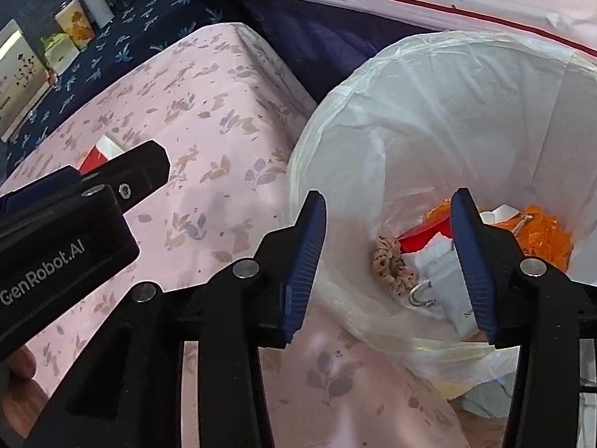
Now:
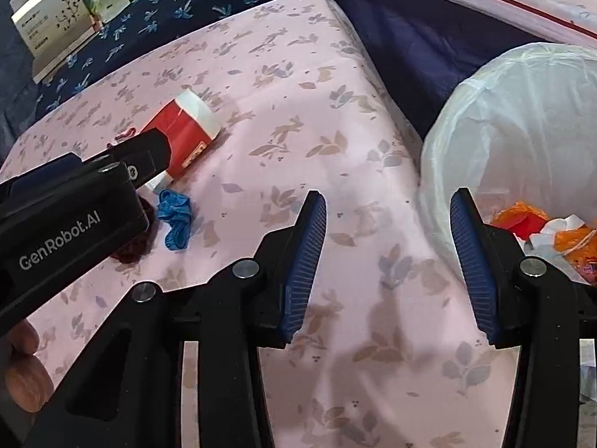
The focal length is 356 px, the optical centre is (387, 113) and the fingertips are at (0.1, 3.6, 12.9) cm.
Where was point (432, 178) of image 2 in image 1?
[289, 191]
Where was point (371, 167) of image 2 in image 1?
[247, 186]
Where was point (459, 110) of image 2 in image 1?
[325, 120]
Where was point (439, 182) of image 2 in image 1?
[296, 195]
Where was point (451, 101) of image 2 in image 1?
[317, 112]
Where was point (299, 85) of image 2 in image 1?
[198, 116]
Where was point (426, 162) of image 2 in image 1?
[288, 176]
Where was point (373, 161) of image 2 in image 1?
[248, 180]
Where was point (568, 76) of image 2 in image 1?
[456, 64]
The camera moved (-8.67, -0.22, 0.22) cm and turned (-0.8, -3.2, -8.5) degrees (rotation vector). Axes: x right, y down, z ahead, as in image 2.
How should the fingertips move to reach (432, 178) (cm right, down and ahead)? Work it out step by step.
In image 1: (289, 191)
Lens distortion: small
With the camera's turn undone = (289, 191) rotated by (0.8, 3.2, 8.5) degrees = (300, 171)
Disparity in x = 300 - 432 = -132 px
Pixels from centre = 300 - 387 = -87 px
Depth = (focal length · move right - pixels from centre · move ahead) / disparity = (356 · (-8.67) - (-87) · 0.22) / (-132) = (-3086.52 - (-19.14)) / (-132) = -3067.38 / (-132) = 23.2 cm
Right of the camera = (x - centre x) · depth / focal length = (432 - 387) · 23.2 / 356 = 2.9 cm
Down from the camera = (y - centre y) · depth / focal length = (178 - 113) · 23.2 / 356 = 4.2 cm
Offset = (right, down, depth) - fingertips = (2.9, 4.2, 23.2) - (0.1, 3.6, 12.9) = (2.8, 0.6, 10.3) cm
Would the fingertips close on that exact spot? no
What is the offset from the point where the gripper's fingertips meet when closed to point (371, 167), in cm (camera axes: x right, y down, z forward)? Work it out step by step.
In image 1: (247, 186)
Lens distortion: too large to triangulate
Estimated depth ≈ 25.5 cm
Right of the camera = (x - centre x) · depth / focal length = (371 - 387) · 25.5 / 356 = -1.1 cm
Down from the camera = (y - centre y) · depth / focal length = (167 - 113) · 25.5 / 356 = 3.9 cm
Offset = (right, down, depth) - fingertips = (-1.1, 3.9, 25.5) - (0.1, 3.6, 12.9) = (-1.2, 0.3, 12.6) cm
Would the fingertips close on that exact spot? no
